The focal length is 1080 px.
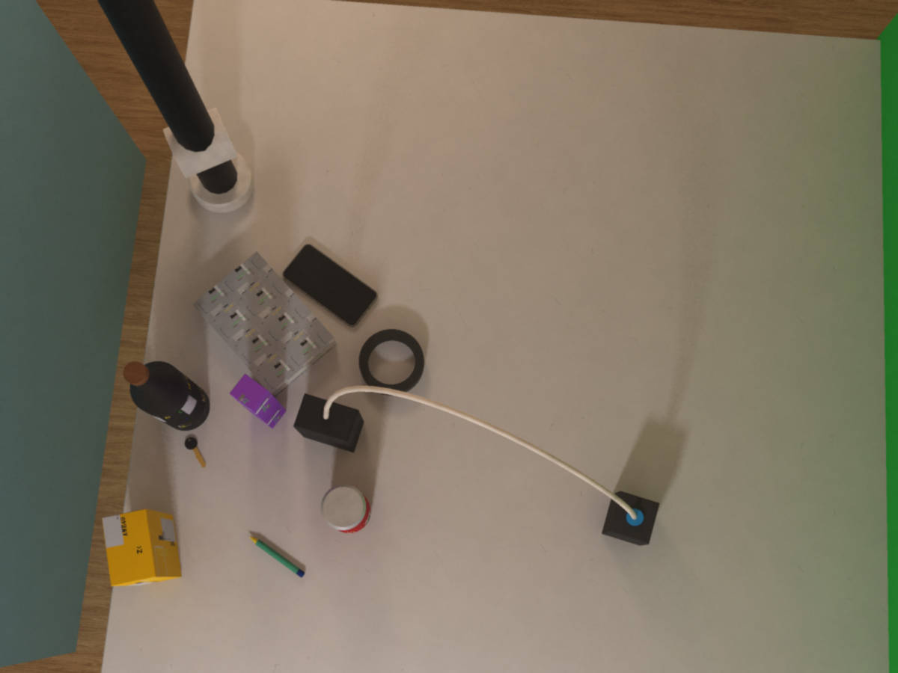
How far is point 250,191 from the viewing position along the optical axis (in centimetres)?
178.6

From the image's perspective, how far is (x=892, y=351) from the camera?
5.654 ft

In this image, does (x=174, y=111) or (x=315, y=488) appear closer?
(x=174, y=111)

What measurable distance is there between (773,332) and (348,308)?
69.1cm

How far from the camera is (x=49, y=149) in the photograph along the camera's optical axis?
210.1 centimetres

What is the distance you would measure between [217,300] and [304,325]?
14.6 centimetres

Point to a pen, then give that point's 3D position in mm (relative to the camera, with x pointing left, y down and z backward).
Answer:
(278, 556), at (263, 339, -1664)

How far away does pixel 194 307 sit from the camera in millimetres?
1724

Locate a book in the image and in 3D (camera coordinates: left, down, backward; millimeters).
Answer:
(265, 324), at (291, -20, -1719)

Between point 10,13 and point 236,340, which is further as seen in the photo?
point 10,13

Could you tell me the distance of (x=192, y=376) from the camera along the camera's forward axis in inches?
68.26

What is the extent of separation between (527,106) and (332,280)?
447 millimetres

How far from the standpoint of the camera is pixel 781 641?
5.427 ft

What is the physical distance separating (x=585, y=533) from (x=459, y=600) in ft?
0.72

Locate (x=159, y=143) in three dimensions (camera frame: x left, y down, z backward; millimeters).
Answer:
(733, -490, -2746)

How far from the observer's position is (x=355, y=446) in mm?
1704

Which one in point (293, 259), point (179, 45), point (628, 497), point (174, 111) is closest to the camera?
point (174, 111)

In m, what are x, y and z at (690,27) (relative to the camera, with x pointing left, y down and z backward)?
(-0.418, -0.536, -1.876)

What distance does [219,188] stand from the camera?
174.3cm
